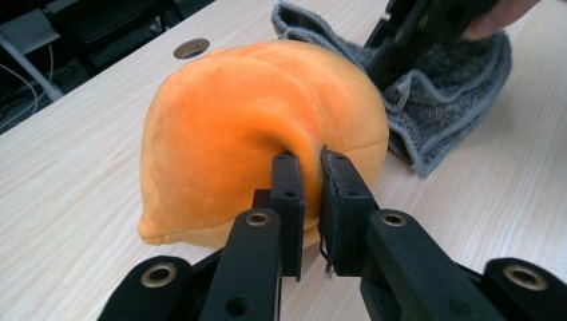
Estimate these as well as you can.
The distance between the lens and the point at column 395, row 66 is eighteen centimetres.
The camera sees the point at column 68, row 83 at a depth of one hundred sixty-four centimetres.
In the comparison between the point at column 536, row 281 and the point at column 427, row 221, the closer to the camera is the point at column 536, row 281.
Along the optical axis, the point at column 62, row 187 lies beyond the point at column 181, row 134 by fifteen centimetres.
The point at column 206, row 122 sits ten centimetres from the camera.
